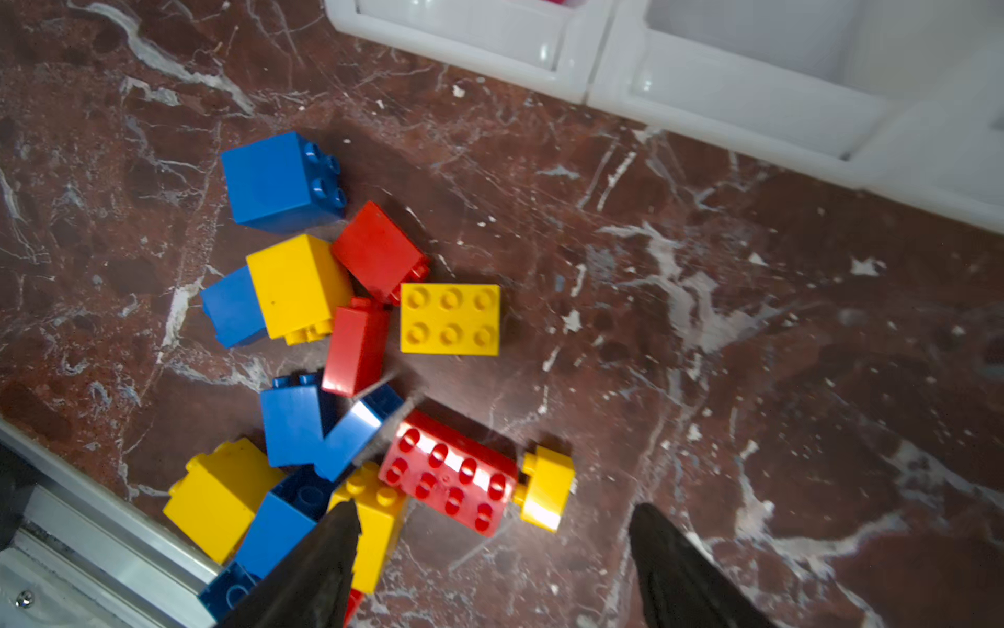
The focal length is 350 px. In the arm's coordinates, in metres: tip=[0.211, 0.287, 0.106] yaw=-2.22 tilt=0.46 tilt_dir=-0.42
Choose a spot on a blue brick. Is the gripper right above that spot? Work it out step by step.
Blue brick: at (287, 194)
Where the gripper would land: (506, 411)
Error right in the picture ≈ -0.100 m
Error up in the picture ≈ 0.101 m
Picture right, in the arm's axes = (cos(yaw), sin(yaw)) = (cos(-2.22), sin(-2.22)) = (-0.605, -0.797)
Picture up, in the arm's axes = (-sin(yaw), cos(yaw)) = (0.797, -0.605)
Move = error right × picture right + error up × picture up = -0.100 × (-0.605, -0.797) + 0.101 × (0.797, -0.605) = (0.141, 0.019) m
New position = tip + move = (0.211, 0.287) + (0.141, 0.019) = (0.352, 0.306) m
Length of the move = √(0.141² + 0.019²) = 0.142 m
Lined up (within 0.02 m)? 0.142 ≥ 0.02, so no
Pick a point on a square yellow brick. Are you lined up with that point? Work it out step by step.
Square yellow brick: at (301, 282)
Where the gripper would land: (506, 411)
Error right in the picture ≈ -0.094 m
Error up in the picture ≈ 0.064 m
Picture right, in the arm's axes = (cos(yaw), sin(yaw)) = (cos(-2.22), sin(-2.22)) = (-0.605, -0.797)
Picture up, in the arm's axes = (-sin(yaw), cos(yaw)) = (0.797, -0.605)
Move = error right × picture right + error up × picture up = -0.094 × (-0.605, -0.797) + 0.064 × (0.797, -0.605) = (0.108, 0.036) m
New position = tip + move = (0.211, 0.287) + (0.108, 0.036) = (0.319, 0.323) m
Length of the move = √(0.108² + 0.036²) = 0.114 m
Lined up (within 0.02 m)? 0.114 ≥ 0.02, so no
